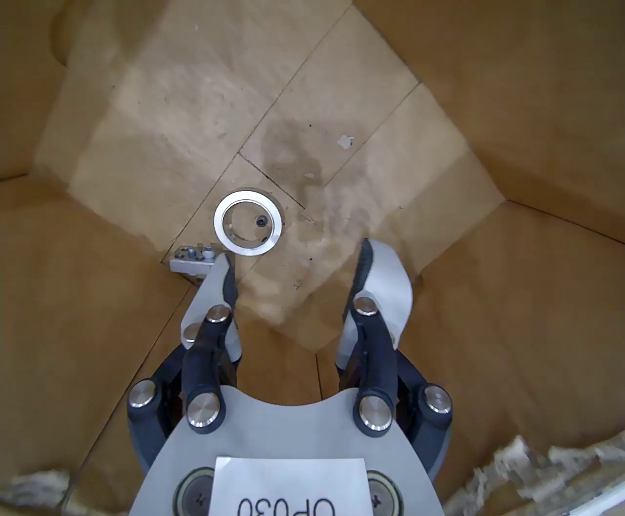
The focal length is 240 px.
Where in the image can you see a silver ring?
(248,222)

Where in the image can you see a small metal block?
[192, 259]

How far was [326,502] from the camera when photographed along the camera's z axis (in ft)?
0.354

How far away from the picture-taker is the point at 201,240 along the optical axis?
67.9 cm
